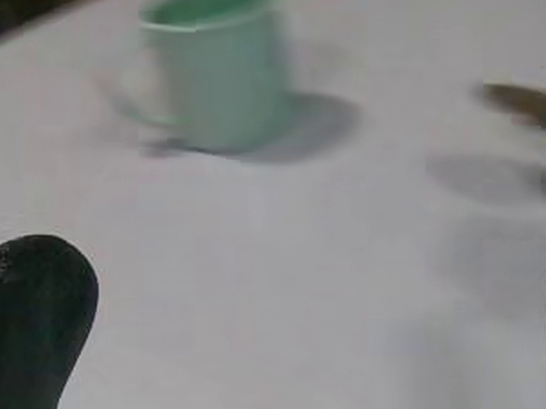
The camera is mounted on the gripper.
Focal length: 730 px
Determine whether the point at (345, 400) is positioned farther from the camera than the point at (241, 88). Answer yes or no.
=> no
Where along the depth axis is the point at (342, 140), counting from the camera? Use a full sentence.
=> From the lens, the point at (342, 140) is about 41.5 centimeters away.
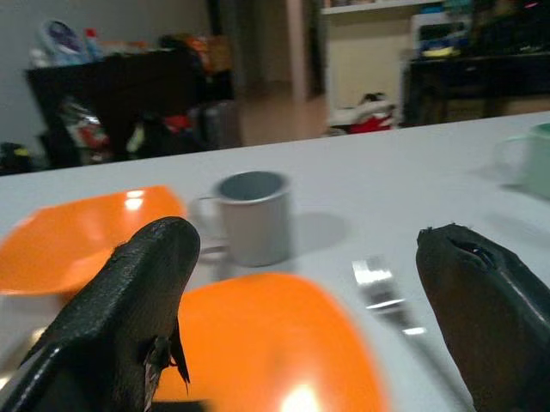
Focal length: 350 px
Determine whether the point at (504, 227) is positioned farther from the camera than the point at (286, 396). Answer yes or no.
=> yes
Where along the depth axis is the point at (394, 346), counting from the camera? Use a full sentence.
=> From the lens, the point at (394, 346) is about 25.7 centimeters away.
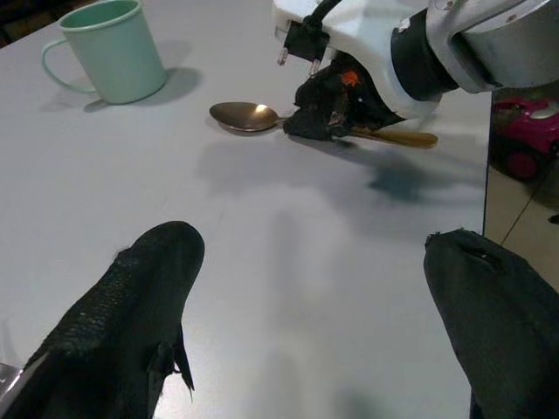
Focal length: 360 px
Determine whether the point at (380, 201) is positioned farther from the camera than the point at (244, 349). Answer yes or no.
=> yes
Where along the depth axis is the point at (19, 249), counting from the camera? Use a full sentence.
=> From the lens, the point at (19, 249) is about 24.3 centimeters away.
